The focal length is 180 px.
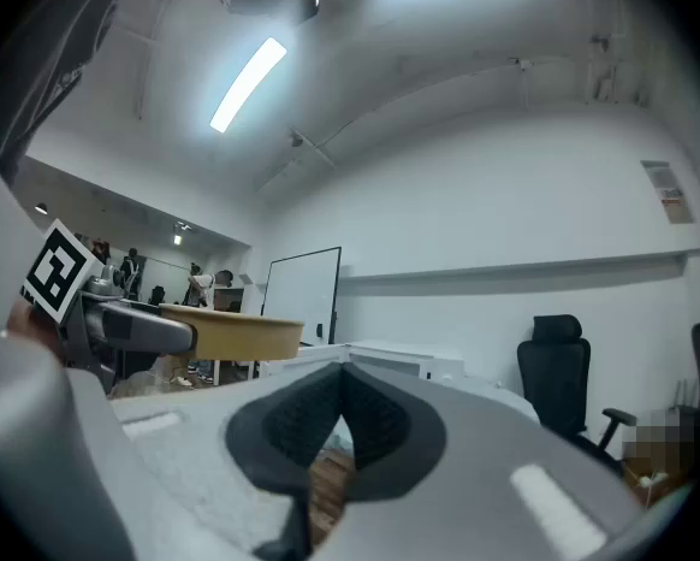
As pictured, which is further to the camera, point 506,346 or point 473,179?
point 473,179

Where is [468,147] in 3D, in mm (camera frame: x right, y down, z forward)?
(1090, -1191, 1256)

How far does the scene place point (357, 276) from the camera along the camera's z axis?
1666 millimetres

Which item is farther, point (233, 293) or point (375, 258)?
point (233, 293)

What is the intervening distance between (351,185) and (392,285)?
129.8 cm

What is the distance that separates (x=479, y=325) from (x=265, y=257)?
9.924 feet

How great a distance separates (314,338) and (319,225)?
1364 millimetres

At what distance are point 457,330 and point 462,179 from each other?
1.20 metres

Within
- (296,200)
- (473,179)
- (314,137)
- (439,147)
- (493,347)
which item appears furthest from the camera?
(296,200)

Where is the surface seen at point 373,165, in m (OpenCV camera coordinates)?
(0.283, -1.337, 1.893)

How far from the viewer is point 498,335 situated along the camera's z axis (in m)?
1.04

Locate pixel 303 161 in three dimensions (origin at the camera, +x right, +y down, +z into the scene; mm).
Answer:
(-655, -1698, 2265)

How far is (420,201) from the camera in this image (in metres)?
1.46

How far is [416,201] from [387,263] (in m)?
0.61

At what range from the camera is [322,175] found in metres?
2.46

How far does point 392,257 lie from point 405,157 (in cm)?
113.0

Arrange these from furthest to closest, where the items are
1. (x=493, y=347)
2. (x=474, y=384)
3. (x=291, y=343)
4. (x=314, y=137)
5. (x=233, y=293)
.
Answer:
1. (x=233, y=293)
2. (x=314, y=137)
3. (x=493, y=347)
4. (x=474, y=384)
5. (x=291, y=343)

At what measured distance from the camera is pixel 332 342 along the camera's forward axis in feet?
4.81

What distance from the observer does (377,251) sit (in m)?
1.61

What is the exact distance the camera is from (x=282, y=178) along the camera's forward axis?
8.582 ft

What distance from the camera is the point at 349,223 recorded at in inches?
74.55

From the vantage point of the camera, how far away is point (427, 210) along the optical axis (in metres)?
1.40

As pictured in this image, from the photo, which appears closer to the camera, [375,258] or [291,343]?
[291,343]
